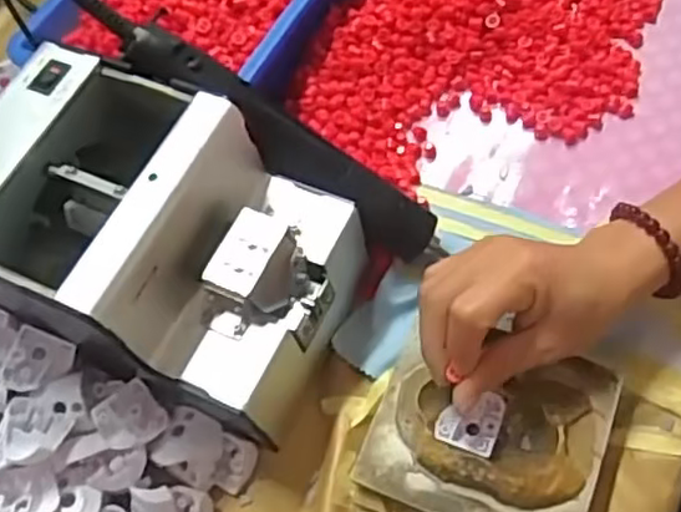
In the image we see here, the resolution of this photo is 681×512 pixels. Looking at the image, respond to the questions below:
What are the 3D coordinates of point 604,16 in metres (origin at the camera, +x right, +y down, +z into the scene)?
(0.191, -0.173, 0.548)

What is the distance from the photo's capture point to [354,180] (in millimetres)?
449

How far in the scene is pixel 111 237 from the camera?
362 mm

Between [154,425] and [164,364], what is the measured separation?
4.4 cm

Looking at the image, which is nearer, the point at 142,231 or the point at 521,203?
the point at 142,231

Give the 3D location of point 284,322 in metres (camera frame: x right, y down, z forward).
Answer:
(-0.028, 0.033, 0.401)

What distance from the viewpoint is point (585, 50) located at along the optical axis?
0.532 metres

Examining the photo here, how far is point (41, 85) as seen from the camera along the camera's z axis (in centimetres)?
40.9

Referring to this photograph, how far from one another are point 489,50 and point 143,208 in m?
0.295

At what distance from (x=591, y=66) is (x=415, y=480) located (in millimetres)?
305

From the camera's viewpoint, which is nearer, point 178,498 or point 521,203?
point 178,498

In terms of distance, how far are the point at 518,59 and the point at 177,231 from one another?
0.287 meters

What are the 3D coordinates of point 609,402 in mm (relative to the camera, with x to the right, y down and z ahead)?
(140, 76, 407)

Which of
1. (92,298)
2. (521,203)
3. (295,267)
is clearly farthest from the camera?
(521,203)

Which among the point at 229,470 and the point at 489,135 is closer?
the point at 229,470

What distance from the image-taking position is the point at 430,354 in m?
0.395

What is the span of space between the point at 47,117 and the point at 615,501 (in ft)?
1.149

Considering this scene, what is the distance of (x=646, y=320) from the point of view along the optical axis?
438mm

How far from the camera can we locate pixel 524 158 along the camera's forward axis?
1.689 ft

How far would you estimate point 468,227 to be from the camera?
1.612 ft

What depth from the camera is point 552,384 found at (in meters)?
0.413

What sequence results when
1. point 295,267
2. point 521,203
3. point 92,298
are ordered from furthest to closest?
point 521,203 > point 295,267 > point 92,298

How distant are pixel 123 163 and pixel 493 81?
0.256m
